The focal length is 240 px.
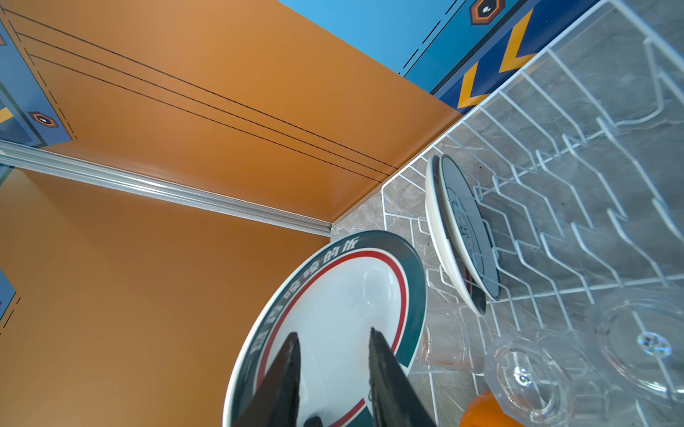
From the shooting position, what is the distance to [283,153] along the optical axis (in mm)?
617

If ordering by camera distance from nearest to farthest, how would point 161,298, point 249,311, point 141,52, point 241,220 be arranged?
point 141,52 → point 161,298 → point 249,311 → point 241,220

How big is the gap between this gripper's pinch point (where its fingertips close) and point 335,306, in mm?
109

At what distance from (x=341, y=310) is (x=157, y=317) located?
2.193ft

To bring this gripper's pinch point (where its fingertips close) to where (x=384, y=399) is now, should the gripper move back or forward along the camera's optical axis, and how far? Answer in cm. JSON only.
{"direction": "back", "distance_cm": 2.8}

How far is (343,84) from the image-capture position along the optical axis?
0.449 meters

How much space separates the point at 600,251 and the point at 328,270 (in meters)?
0.304

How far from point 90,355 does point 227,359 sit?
0.302 metres

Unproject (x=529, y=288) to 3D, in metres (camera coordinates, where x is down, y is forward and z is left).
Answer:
(0.098, 0.307, -0.251)

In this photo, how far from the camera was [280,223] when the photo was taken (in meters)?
0.888

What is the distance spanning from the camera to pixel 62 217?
24.39 inches

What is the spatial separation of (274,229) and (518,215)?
2.363 feet

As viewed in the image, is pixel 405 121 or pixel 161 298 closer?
pixel 405 121

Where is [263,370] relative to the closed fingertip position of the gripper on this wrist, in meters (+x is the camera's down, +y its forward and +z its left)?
(0.041, 0.049, 0.041)

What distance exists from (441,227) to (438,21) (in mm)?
306

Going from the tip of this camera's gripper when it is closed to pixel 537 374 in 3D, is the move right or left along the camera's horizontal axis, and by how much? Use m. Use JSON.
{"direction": "right", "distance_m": 0.170}

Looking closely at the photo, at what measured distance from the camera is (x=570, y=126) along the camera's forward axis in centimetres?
31.0

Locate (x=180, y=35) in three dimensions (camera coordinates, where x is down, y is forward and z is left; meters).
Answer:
(-0.258, 0.383, 0.245)

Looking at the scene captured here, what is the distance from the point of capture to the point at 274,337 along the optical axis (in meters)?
0.150

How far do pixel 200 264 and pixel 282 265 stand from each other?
9.99 inches

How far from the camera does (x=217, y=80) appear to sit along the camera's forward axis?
448mm

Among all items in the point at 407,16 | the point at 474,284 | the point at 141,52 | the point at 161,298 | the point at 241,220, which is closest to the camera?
the point at 474,284

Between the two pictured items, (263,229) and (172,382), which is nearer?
(172,382)

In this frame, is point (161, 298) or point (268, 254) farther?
point (268, 254)

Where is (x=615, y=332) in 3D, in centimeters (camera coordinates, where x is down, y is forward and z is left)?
(8.3, 16.8, -19.7)

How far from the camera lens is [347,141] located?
574 mm

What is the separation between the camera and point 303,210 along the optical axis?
87.6 cm
